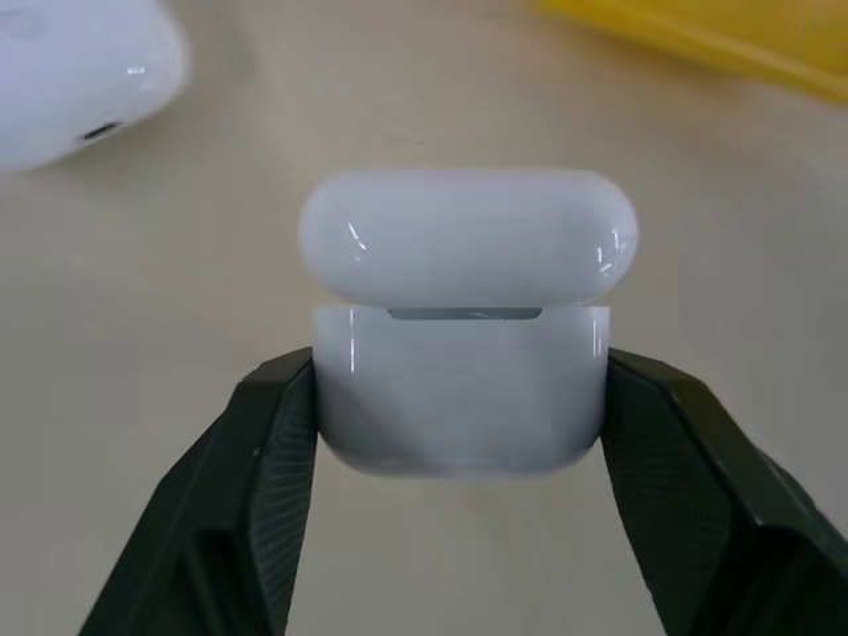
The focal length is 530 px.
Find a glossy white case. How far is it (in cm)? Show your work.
Pixel: (469, 371)
Edges: (468, 171), (468, 473)
Size in pixels = 473 − 171 = 302 px
Real size ≈ 4.8 cm
Distance from the camera = focal length × real size / size in pixels = 530 × 4.8 / 302 = 8.4 cm
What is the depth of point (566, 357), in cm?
8.2
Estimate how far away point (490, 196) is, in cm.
7.6
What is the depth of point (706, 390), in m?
0.07
